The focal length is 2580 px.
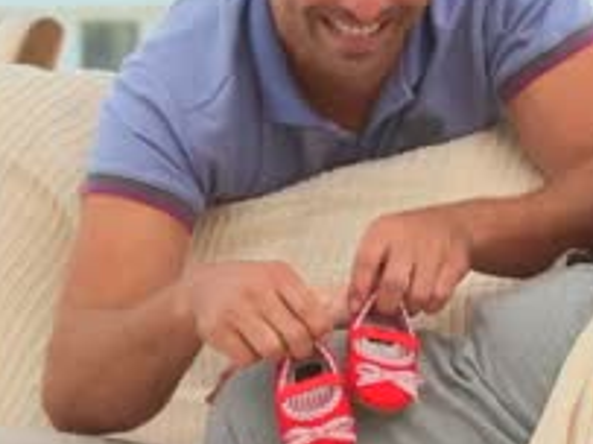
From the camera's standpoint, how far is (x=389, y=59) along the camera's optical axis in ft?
8.03

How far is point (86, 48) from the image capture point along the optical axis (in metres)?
9.32

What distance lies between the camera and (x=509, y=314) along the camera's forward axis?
2056mm

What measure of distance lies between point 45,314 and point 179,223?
0.67 feet

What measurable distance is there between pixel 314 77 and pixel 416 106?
0.10 meters

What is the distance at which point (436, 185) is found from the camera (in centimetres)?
246

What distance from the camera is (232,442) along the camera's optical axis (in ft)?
6.95

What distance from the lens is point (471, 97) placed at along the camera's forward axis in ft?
8.21

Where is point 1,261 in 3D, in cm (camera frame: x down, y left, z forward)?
(4, 29, 253)

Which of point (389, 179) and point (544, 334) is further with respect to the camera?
point (389, 179)

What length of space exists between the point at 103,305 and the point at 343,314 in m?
0.28

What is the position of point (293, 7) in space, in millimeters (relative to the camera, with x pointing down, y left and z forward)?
(-200, 3, 2401)

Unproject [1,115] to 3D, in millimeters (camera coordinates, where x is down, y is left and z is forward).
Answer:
(-108, 298, 2610)

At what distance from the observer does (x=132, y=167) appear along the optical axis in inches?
94.4

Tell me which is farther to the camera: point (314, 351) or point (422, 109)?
point (422, 109)

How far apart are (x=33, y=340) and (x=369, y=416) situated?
55 centimetres

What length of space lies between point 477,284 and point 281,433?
38cm

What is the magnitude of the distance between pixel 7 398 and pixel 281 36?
17.3 inches

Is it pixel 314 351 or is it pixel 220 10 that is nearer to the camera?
pixel 314 351

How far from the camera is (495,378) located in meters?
2.03

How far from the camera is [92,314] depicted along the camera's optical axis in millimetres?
2300
